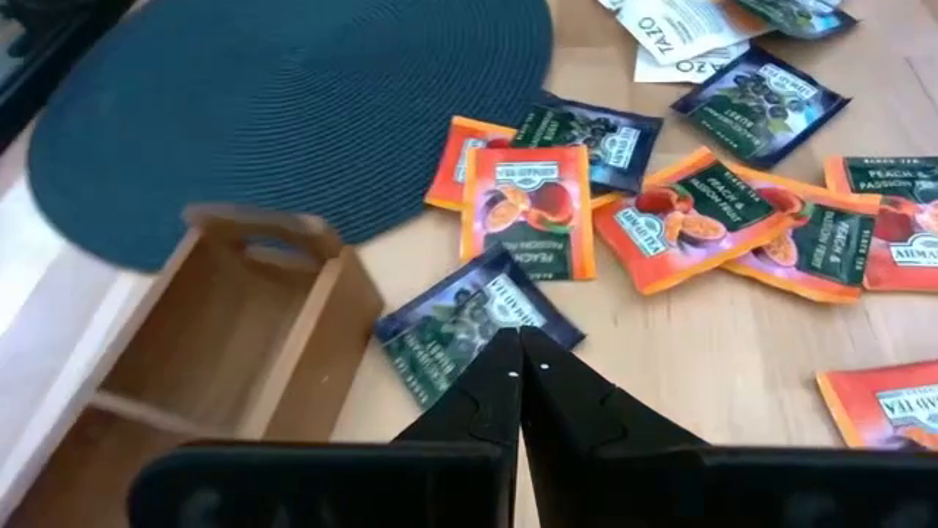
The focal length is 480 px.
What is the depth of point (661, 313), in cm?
21.4
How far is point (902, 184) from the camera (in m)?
0.227
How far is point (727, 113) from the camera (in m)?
0.265
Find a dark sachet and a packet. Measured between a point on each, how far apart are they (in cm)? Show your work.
Dark sachet: at (617, 134), depth: about 26.6 cm
Packet: at (759, 104), depth: about 26.5 cm
Offset across the image: about 8.2 cm
Depth offset = 26.6 - 26.5 = 0.1 cm
Straight-line distance = sqrt(offset across the image^2 + depth offset^2) = sqrt(8.2^2 + 0.1^2) = 8.2 cm
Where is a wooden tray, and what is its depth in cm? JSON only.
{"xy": [245, 336], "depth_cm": 22.6}
